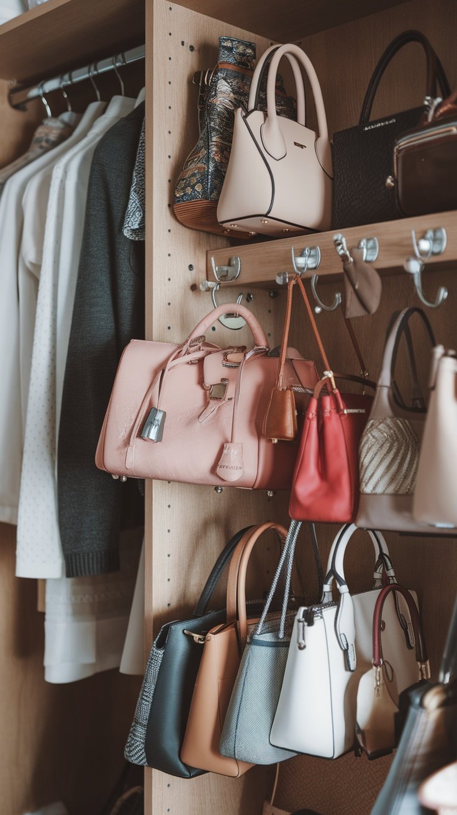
The camera sees the white leather handbag located at column 338, row 660 at a depth of 5.9ft.
The distance between the lens and the black textured handbag located at column 174, row 681 is 6.2ft.
The camera sees the gray tweed fabric bag located at column 261, row 677 at a depth of 6.0ft.
The z-distance from the camera to the pink leather duffle bag located at column 201, row 412 is 6.0ft.
From the viewpoint of this photo, the beige leather handbag located at column 222, row 666 is 6.2ft away.
Pixel column 185, row 59 sits 6.7ft from the camera.
Pixel column 76, row 379 lies at roughly 7.0ft from the camera.
